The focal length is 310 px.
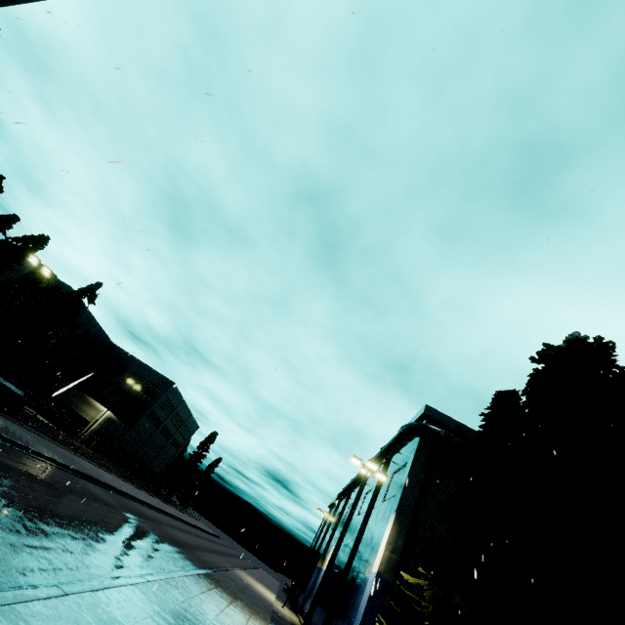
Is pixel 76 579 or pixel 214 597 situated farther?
pixel 214 597

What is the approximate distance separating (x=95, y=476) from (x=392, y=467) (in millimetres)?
25616

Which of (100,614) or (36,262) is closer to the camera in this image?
(100,614)

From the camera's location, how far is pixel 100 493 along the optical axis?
22422 mm

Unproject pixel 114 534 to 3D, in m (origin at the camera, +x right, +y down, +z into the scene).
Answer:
(-9.66, 10.85, 15.26)

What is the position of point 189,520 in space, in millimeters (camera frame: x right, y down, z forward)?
(-21411, 36424, 54594)

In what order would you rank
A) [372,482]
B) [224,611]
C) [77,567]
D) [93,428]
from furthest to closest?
1. [93,428]
2. [372,482]
3. [224,611]
4. [77,567]

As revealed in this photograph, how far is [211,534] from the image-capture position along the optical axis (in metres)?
65.1

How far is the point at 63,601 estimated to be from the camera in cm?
655

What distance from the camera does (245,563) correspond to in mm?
57125

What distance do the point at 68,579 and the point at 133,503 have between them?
25961 mm

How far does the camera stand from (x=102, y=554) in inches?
458

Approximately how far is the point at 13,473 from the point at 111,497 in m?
13.8

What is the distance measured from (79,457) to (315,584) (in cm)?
3064

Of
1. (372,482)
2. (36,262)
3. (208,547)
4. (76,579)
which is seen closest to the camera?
(76,579)

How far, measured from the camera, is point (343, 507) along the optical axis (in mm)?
45000

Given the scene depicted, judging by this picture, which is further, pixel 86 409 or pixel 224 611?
pixel 86 409

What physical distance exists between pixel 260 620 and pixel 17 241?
47.1m

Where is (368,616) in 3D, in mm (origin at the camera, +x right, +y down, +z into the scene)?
(2900, 15712, 16141)

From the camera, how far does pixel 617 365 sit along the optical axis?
37.6 feet

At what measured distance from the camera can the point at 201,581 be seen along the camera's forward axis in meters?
17.3

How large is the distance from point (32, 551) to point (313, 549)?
62.5m

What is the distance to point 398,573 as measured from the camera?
17.7m
